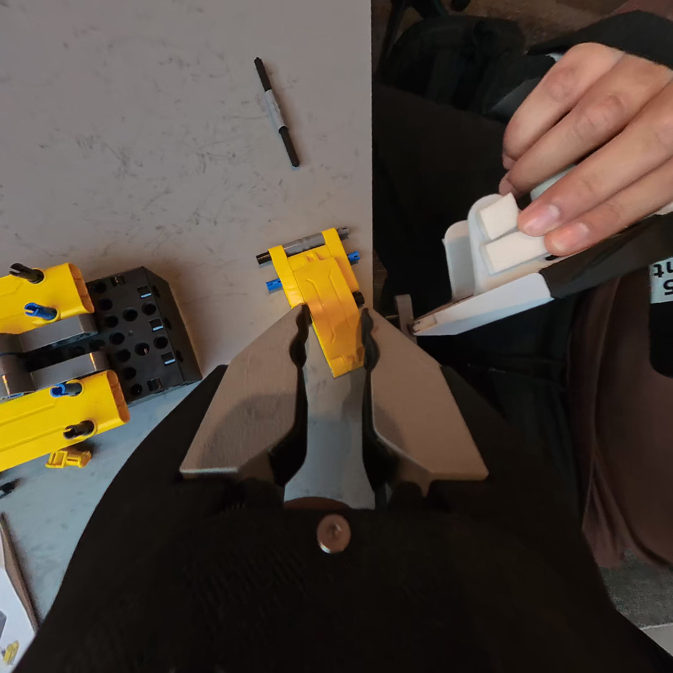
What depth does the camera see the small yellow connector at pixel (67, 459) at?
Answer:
Around 13.1 centimeters.
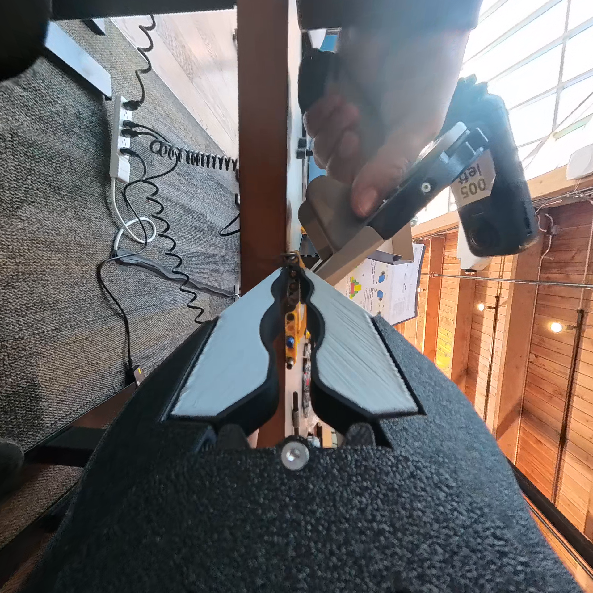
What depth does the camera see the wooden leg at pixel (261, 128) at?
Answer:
Around 15.7 centimeters.
